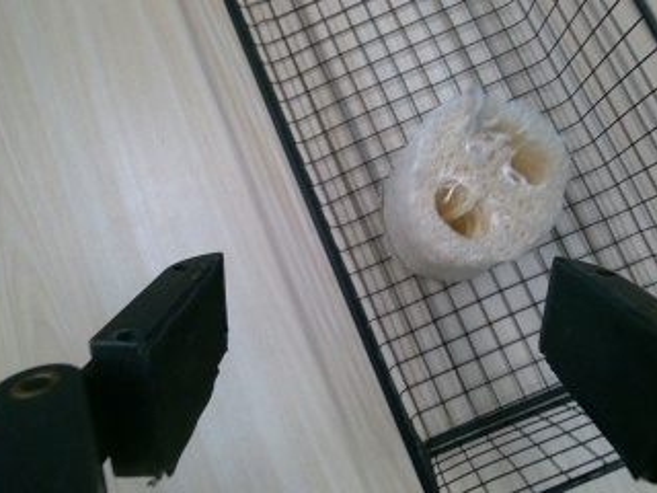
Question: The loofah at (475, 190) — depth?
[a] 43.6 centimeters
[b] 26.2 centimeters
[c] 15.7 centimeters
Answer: [c]

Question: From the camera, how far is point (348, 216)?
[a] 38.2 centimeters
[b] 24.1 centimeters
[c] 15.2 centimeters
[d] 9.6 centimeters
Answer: [b]

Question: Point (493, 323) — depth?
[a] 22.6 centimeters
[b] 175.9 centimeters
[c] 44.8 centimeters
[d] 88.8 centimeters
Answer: [a]

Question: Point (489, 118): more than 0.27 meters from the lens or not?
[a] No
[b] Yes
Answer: [a]

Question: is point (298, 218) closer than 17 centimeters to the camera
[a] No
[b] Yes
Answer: [a]

